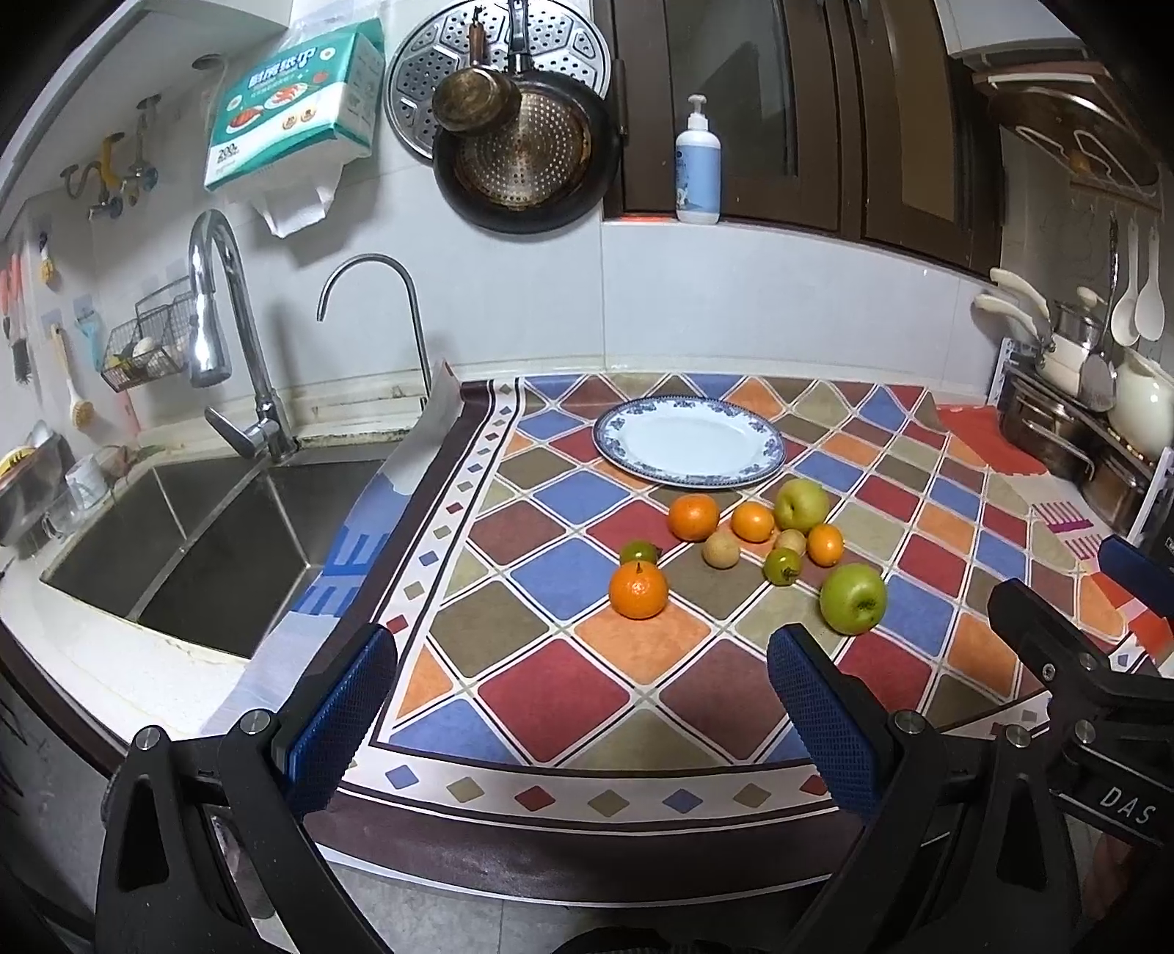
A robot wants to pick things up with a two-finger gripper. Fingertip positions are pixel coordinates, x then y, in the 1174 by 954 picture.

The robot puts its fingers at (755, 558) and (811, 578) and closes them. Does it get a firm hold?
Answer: Yes

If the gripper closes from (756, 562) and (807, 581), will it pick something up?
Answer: Yes

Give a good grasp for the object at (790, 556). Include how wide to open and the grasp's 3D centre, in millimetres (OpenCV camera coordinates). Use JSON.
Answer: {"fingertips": [[749, 564], [812, 583]], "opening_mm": 52, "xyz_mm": [151, 57, 316]}

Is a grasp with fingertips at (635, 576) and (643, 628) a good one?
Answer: Yes

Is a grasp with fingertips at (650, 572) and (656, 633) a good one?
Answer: Yes

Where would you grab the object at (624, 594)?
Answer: [[584, 614], [687, 584]]

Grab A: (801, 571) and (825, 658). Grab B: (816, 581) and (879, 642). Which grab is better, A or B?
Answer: B

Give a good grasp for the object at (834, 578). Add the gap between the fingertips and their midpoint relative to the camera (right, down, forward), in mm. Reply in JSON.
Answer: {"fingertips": [[806, 589], [890, 631]], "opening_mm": 72, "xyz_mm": [186, 77, 268]}

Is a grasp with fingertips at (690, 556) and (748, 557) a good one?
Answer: Yes

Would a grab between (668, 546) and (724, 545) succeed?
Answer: No

